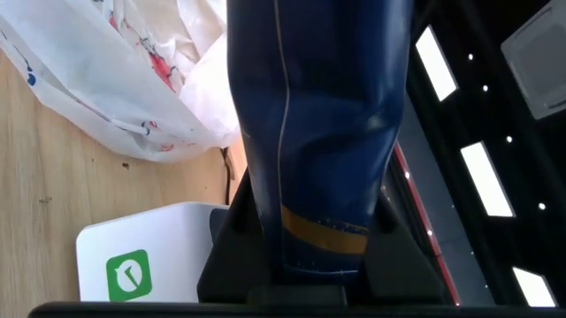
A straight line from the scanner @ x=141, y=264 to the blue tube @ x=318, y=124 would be 0.109 m long.
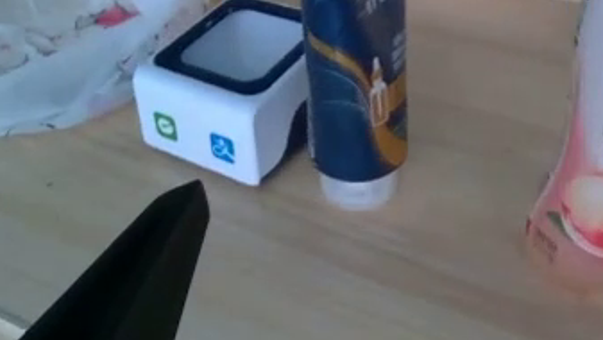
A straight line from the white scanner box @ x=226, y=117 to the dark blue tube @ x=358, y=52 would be 0.105 m long.
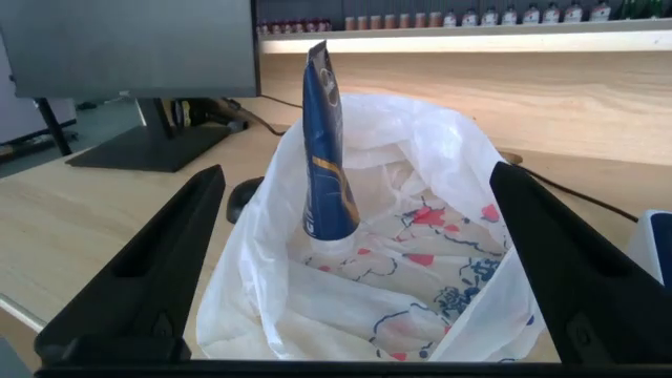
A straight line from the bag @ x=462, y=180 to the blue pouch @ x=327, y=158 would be 0.180 m long.
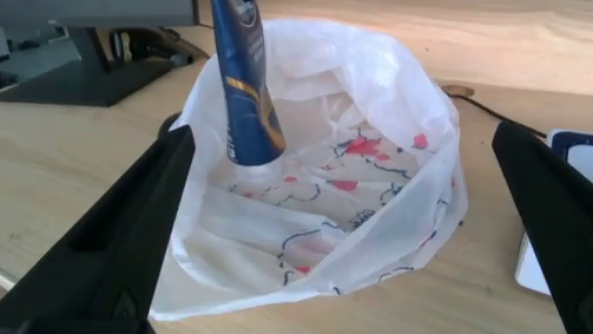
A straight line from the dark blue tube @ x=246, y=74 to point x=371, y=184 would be 0.153 m long.
